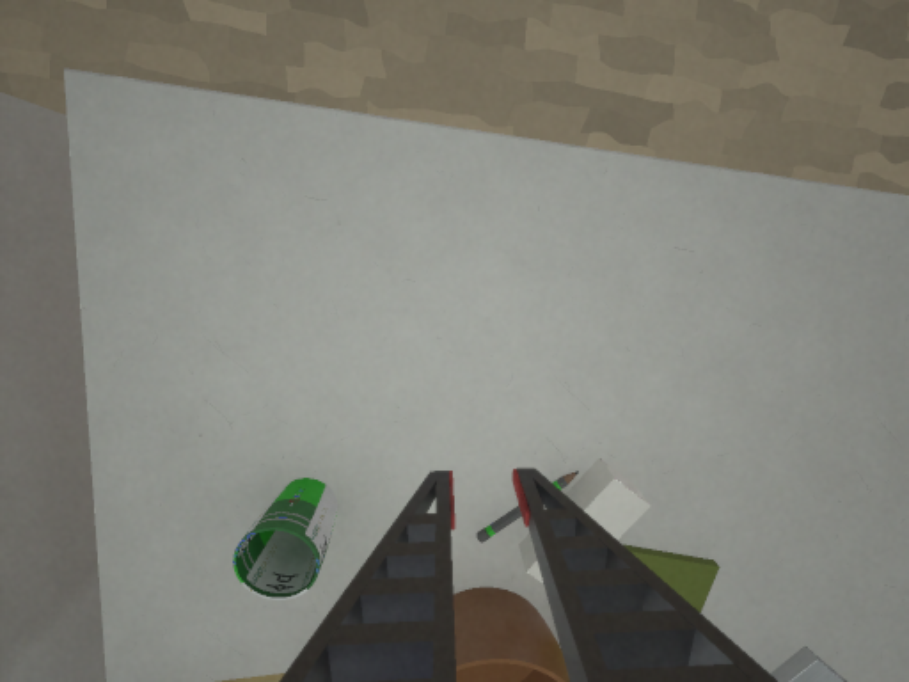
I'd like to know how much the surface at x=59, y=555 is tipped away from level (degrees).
90
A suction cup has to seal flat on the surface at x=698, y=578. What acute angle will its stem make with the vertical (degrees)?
0
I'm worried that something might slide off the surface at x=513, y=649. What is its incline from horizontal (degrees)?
89
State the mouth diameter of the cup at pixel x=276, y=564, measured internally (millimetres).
52
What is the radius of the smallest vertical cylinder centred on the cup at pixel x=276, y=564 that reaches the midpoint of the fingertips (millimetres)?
184
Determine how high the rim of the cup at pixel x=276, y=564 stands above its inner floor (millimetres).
62
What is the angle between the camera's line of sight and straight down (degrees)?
13
